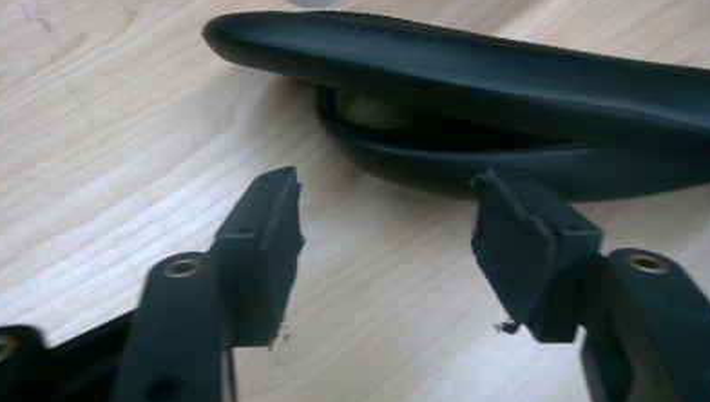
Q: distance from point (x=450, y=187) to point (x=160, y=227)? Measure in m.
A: 0.140 meters
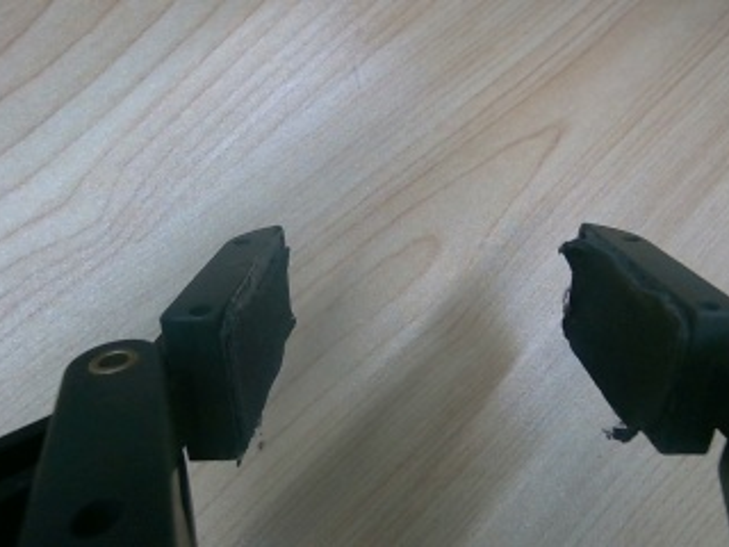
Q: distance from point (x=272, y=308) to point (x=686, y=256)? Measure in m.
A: 0.111 meters
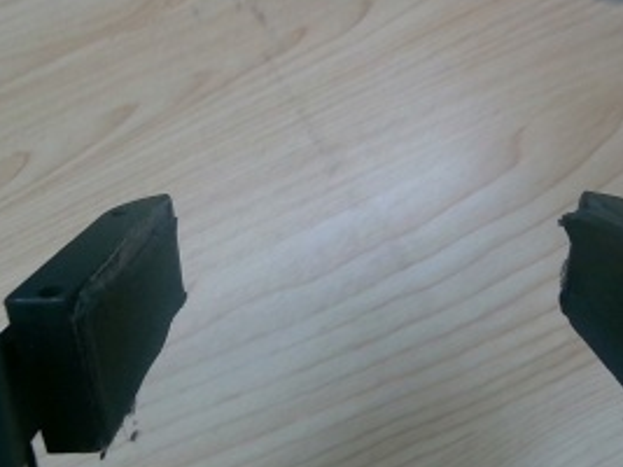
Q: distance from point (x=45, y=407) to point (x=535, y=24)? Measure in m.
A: 0.223 meters
